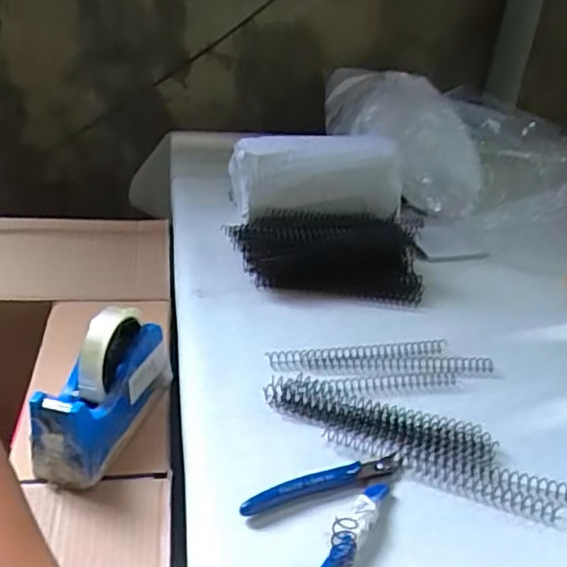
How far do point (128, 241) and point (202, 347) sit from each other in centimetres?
36.7

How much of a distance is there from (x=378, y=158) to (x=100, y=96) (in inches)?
21.70

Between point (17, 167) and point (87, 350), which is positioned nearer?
point (87, 350)

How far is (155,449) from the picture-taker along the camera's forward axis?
0.61 meters

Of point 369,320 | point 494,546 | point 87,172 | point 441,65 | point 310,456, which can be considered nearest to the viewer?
point 494,546

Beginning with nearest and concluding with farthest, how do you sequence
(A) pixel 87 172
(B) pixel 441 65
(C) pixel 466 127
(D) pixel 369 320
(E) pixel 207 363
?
(E) pixel 207 363 → (D) pixel 369 320 → (C) pixel 466 127 → (A) pixel 87 172 → (B) pixel 441 65

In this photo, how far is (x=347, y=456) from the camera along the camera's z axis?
0.43 meters

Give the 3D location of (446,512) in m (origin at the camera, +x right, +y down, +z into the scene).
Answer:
(0.108, 0.151, 0.399)

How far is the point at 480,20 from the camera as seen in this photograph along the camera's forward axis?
1157 mm

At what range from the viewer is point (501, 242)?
681mm

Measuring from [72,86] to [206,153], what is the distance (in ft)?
1.03

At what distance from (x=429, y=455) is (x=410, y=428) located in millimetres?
25

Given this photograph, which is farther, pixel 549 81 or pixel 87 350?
pixel 549 81

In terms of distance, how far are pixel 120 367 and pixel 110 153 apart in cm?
57.1

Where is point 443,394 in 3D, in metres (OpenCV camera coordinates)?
(0.130, 0.090, 0.492)

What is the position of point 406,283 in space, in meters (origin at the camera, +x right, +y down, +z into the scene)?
(0.125, 0.000, 0.614)

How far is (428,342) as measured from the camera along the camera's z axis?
538 mm

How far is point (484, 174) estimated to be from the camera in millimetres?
761

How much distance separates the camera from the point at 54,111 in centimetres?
109.0

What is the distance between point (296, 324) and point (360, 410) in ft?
0.38

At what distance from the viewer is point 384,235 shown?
60.6 cm

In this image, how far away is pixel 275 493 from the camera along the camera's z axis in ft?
1.25

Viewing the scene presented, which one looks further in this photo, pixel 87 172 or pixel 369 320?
pixel 87 172
